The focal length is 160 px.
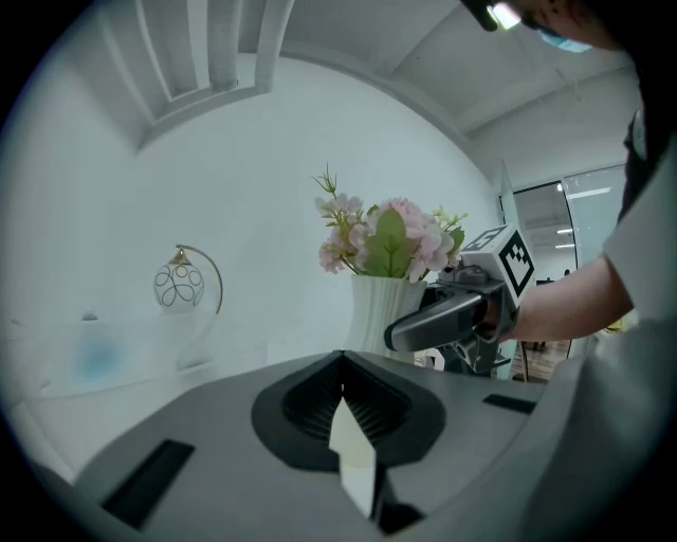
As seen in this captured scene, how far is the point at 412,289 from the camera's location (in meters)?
0.13

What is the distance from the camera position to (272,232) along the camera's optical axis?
517mm

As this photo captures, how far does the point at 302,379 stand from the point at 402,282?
0.10 meters

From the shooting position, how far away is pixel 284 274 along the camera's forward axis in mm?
530

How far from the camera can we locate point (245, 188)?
0.48 metres

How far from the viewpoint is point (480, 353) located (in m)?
0.13

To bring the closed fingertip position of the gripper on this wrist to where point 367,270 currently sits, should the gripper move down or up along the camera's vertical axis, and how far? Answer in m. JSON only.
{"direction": "up", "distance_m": 0.055}

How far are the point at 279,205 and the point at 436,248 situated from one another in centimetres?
55.4

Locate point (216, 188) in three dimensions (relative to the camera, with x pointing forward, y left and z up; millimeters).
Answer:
(442, 434, 293)

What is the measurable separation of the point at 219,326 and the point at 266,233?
34.8 cm

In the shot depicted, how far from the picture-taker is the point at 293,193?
1.797ft

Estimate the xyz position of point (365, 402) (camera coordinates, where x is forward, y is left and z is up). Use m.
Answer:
(0.076, -0.015, -0.075)

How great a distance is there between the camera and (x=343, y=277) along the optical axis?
61.5 cm

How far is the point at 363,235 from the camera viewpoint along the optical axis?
0.400 feet

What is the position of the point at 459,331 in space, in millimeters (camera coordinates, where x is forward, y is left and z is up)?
(114, -103, -52)

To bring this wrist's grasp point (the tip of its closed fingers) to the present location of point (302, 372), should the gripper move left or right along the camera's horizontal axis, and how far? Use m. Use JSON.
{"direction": "left", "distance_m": 0.028}

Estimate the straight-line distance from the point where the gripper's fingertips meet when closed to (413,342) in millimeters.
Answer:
52

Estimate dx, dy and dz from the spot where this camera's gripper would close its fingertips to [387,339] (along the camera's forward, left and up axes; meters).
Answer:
(0.012, -0.031, -0.002)

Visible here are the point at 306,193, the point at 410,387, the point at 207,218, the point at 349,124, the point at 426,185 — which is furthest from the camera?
the point at 426,185

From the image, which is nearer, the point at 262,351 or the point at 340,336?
the point at 262,351

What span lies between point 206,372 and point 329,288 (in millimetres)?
512

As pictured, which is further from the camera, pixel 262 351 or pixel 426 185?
pixel 426 185

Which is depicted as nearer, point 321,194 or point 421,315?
point 421,315

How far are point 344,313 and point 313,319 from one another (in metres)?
0.12

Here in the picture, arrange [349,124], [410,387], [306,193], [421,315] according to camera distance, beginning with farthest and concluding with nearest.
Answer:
[349,124] → [306,193] → [421,315] → [410,387]

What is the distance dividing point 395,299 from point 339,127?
0.90 m

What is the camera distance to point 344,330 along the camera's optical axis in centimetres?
61.4
